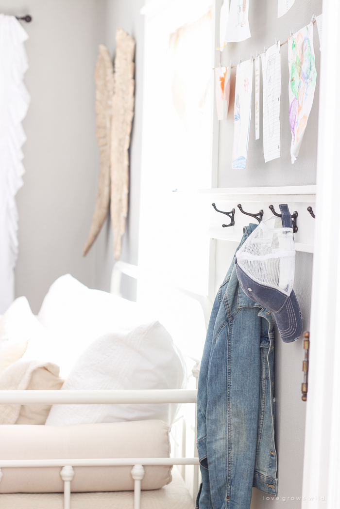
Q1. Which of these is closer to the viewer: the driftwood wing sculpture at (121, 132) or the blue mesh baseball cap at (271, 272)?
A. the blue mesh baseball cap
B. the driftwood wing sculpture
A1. A

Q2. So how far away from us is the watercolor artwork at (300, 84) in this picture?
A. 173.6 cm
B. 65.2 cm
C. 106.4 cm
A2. A

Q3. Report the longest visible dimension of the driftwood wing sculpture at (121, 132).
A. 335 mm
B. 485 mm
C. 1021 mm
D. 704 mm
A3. C

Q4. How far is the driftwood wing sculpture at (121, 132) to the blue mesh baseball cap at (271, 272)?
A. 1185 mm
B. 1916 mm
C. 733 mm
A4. B

